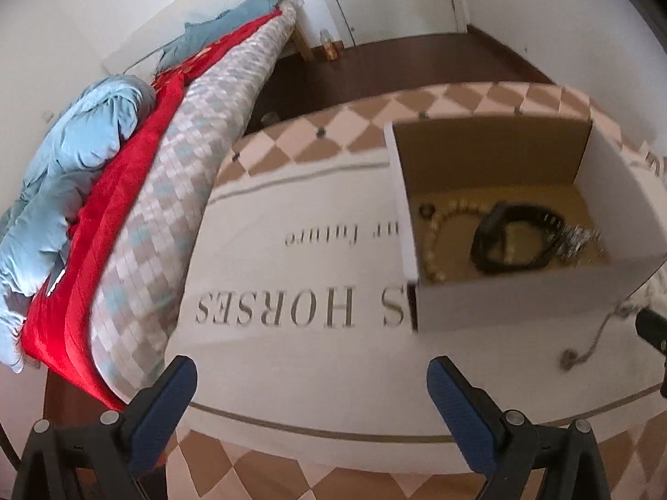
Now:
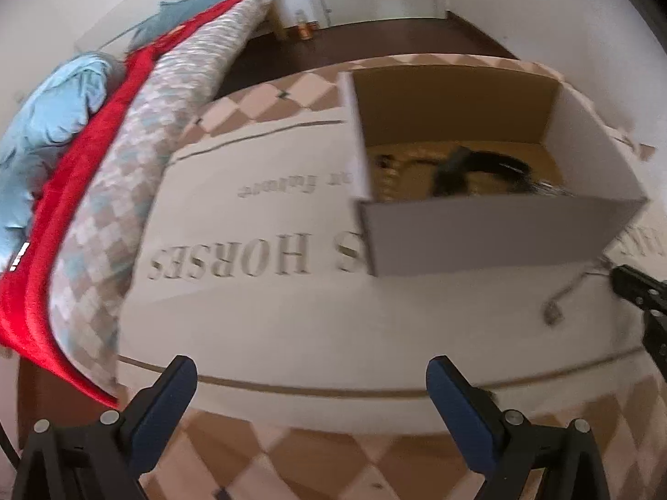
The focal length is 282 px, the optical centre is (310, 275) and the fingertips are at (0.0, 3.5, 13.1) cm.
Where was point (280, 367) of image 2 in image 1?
[325, 412]
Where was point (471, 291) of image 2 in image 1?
[502, 343]
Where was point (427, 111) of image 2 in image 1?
[467, 161]
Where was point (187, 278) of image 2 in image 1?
[235, 324]
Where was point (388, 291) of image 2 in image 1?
[428, 345]
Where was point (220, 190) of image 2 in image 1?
[264, 235]
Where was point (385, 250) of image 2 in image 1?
[429, 314]
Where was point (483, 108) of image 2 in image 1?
[520, 155]
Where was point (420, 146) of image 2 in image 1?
[460, 195]
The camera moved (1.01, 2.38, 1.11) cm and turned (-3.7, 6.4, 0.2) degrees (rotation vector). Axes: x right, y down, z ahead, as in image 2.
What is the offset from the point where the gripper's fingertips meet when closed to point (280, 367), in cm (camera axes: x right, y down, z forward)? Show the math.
In image 1: (325, 412)
Lens distortion: too large to triangulate
Estimated depth ≈ 16.0 cm
Right of the camera ≈ -1.8 cm
Down from the camera ≈ 5.4 cm
Offset = (right, down, depth) - fingertips = (-1.8, 5.4, 16.0) - (0.0, 3.5, 13.1) = (-1.8, 1.9, 2.9) cm
Is that point where the fingertips would close? no
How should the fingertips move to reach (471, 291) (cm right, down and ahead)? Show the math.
In image 1: (502, 343)
Lens distortion: too large to triangulate
Estimated depth ≈ 14.6 cm
Right of the camera ≈ 9.4 cm
Down from the camera ≈ 1.0 cm
Offset = (right, down, depth) - fingertips = (9.4, 1.0, 14.6) - (0.0, 3.5, 13.1) = (9.4, -2.5, 1.5) cm
Is that point where the fingertips would close? no
